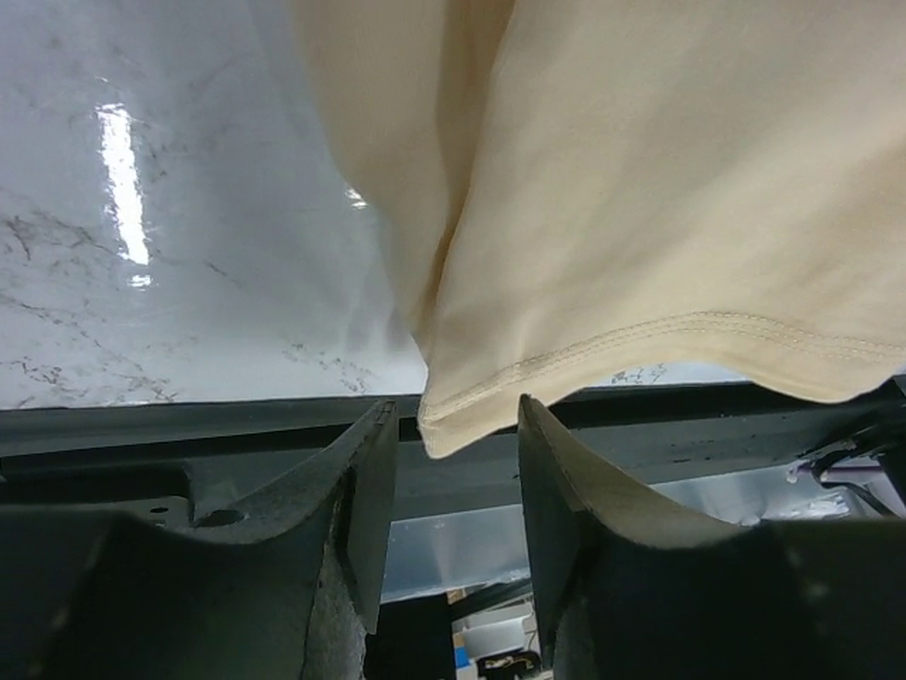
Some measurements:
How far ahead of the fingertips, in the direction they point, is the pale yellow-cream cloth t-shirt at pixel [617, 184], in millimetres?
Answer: Only counting the approach direction, the pale yellow-cream cloth t-shirt is forward of the fingertip plane by 11 millimetres.
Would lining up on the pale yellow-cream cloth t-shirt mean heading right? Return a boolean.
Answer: true
